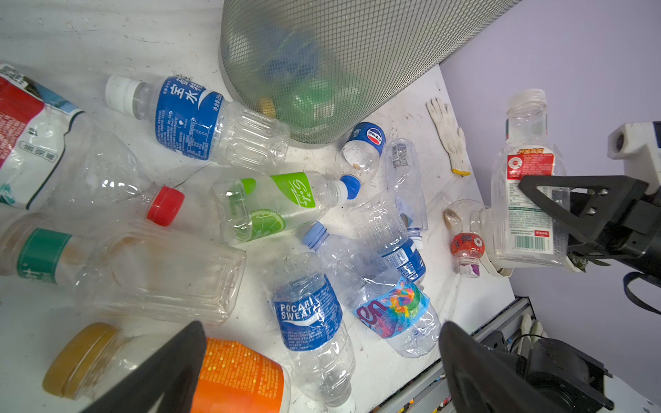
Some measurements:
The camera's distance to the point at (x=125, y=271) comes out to 16 cm.
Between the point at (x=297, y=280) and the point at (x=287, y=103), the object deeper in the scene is the point at (x=287, y=103).
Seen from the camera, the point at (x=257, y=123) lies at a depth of 24 cm.
